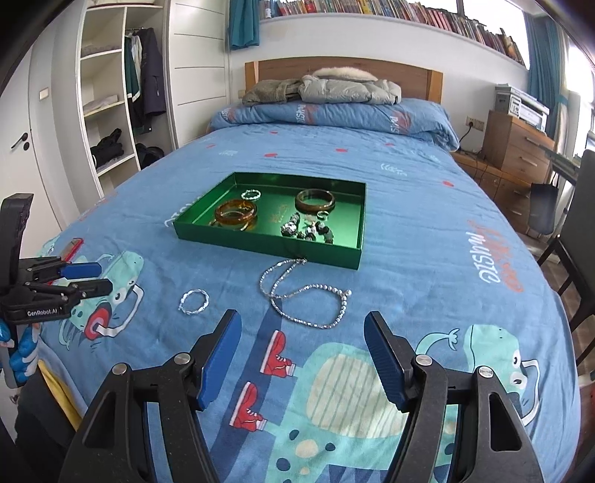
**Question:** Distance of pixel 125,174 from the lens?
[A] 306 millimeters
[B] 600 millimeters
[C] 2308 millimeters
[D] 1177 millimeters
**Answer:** [D] 1177 millimeters

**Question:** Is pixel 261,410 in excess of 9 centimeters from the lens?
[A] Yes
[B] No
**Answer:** [A] Yes

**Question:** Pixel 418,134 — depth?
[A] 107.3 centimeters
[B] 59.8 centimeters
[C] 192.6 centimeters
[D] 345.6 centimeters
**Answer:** [A] 107.3 centimeters

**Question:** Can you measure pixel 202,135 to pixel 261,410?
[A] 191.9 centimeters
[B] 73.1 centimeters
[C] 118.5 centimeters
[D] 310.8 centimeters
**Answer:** [A] 191.9 centimeters

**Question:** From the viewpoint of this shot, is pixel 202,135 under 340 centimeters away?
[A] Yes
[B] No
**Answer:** [A] Yes

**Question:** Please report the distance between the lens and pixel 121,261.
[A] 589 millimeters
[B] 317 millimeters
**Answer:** [B] 317 millimeters

